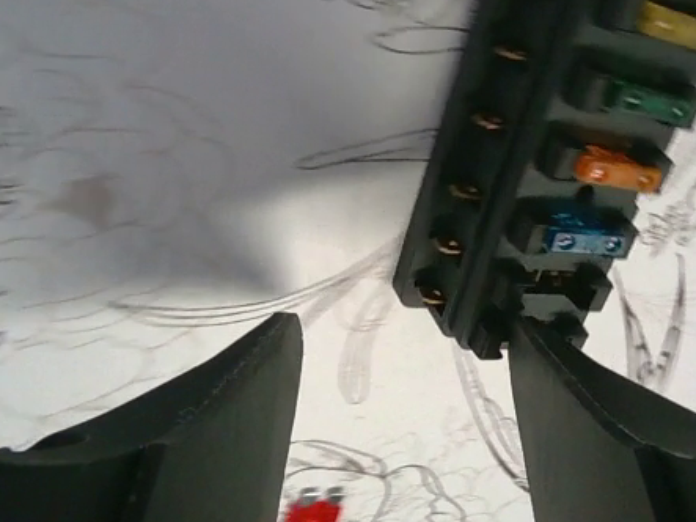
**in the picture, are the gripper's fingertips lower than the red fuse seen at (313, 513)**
no

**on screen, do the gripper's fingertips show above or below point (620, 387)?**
above

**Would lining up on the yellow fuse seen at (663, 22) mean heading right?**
yes

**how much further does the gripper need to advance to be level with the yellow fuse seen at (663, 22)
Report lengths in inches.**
roughly 1.1in

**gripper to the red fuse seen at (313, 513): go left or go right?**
left

